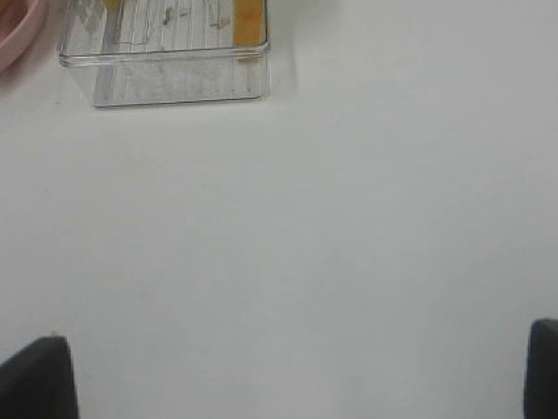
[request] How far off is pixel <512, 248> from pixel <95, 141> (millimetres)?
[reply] About 266 millimetres
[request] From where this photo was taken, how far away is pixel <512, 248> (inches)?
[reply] About 14.5 inches
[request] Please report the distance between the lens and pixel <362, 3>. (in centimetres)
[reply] About 49.5 centimetres
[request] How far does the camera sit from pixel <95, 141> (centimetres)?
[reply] About 42.9 centimetres
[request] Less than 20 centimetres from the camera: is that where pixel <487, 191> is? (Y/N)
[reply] N
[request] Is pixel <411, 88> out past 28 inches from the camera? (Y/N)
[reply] N
